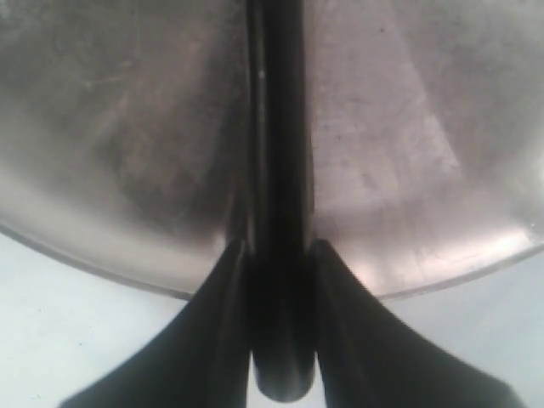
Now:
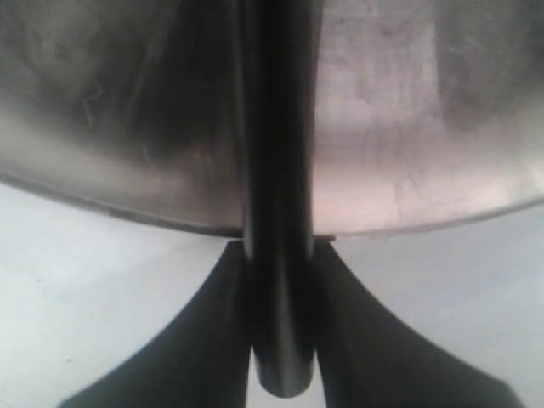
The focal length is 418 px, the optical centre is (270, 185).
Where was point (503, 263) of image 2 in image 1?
[498, 320]
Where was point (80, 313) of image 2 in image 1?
hidden
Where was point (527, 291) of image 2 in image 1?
[534, 351]
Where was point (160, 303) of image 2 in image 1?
hidden
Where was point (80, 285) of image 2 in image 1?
[115, 354]
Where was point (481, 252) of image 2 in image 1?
[472, 309]
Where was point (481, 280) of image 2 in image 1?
[483, 340]
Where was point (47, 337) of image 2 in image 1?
hidden
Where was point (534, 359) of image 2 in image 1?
out of view
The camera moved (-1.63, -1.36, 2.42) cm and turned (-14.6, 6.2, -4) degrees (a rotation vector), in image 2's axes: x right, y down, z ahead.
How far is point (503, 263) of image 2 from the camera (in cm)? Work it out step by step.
Same point in image 1: (498, 320)
Lens distortion: small
Corrected for the turn = (498, 320) rotated by (14.6, -6.2, 4) degrees = (428, 218)
Parallax in x = 428 − 503 = -75 px
Pixels from centre = 428 − 270 = 158 px
Depth = (focal length × move right − pixels from centre × move ahead) ÷ parallax = (418 × (-1.63) − 158 × 2.42) ÷ (-75) = (-681.34 − 382.36) ÷ (-75) = -1063.7 ÷ (-75) = 14.2 cm
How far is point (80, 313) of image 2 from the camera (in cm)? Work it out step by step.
Same point in image 1: hidden, so can't triangulate
Depth ≈ 13.6 cm
